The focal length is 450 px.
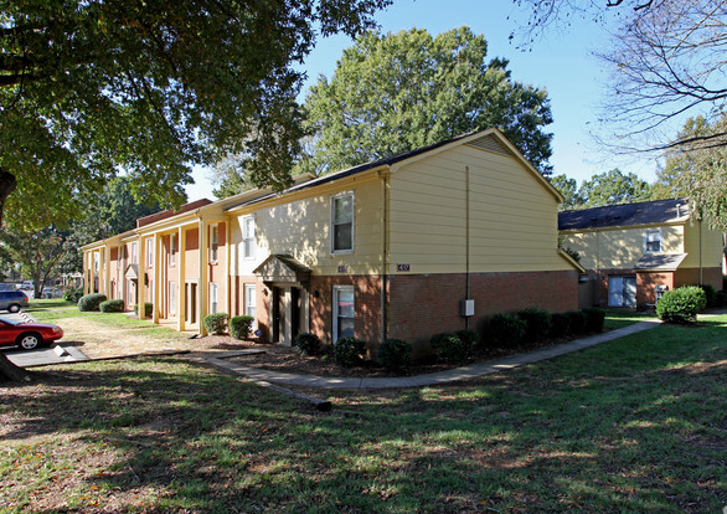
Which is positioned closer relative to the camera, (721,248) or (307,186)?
(307,186)

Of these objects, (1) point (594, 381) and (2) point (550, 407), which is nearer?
(2) point (550, 407)

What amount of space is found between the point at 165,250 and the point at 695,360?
26580 mm

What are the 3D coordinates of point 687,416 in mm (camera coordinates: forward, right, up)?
(6573, 4668, -2292)

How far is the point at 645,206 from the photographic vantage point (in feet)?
101

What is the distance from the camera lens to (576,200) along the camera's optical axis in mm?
76337

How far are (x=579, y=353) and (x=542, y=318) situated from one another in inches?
82.9

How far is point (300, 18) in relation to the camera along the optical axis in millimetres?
10058

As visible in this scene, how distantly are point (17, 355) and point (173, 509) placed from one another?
590 inches

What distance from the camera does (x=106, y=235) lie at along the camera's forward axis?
5588cm

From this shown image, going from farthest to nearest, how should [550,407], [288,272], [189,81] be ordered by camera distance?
[288,272] → [189,81] → [550,407]

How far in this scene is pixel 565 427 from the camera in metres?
6.87

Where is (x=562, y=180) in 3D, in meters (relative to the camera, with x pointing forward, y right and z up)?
(70.21, 31.04, 11.94)

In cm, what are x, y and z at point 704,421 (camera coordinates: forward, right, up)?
(631, 470, -227)

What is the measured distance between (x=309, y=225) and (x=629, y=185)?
2881 inches

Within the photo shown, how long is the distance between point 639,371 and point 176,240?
24006 mm

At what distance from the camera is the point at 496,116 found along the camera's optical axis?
2843 centimetres

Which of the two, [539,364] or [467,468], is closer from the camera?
[467,468]

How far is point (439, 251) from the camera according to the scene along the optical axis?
541 inches

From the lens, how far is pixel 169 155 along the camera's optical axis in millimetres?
10498

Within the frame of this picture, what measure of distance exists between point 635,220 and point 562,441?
27.7 meters

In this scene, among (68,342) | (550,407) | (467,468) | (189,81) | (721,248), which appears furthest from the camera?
(721,248)

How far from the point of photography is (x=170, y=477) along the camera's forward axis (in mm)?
5131
